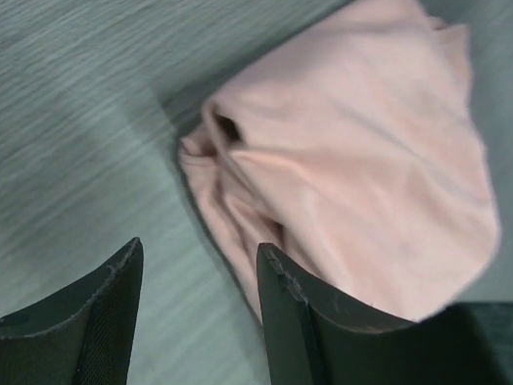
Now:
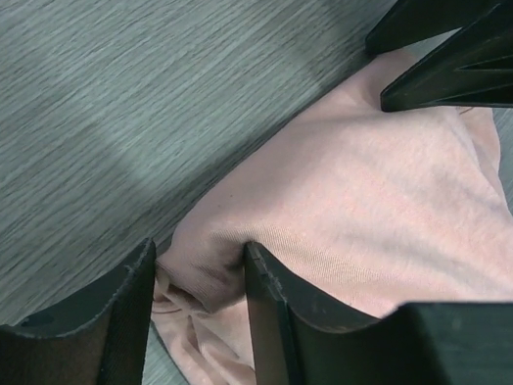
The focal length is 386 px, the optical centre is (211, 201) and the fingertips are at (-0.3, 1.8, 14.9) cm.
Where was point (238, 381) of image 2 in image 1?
[255, 230]
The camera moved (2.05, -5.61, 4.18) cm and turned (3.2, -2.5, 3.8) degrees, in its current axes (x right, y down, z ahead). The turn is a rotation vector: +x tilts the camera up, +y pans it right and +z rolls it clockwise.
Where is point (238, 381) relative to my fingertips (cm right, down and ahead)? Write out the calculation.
Same point in image 1: (255, 230)
Lens distortion: small
With the camera's turn undone = (255, 230) rotated by (-3.2, 2.5, -3.8) degrees = (275, 248)
Disparity in y = 248 - 381 = -133 px
Pixels from centre = 248 - 201 = 47 px
Depth = (focal length * move down - pixels from centre * move ahead) / disparity = (386 * (-5.61) - 47 * 4.18) / (-133) = (-2165.46 - 196.46) / (-133) = -2361.92 / (-133) = 17.8 cm
Right of the camera = (x - centre x) * depth / focal length = (238 - 211) * 17.8 / 386 = 1.2 cm
Down from the camera = (y - centre y) * depth / focal length = (381 - 201) * 17.8 / 386 = 8.3 cm
From the fingertips = (right, down, depth) - fingertips = (1.2, 8.3, 17.8) - (-0.3, 1.8, 14.9) = (1.5, 6.5, 2.9) cm
Between the fingers? no
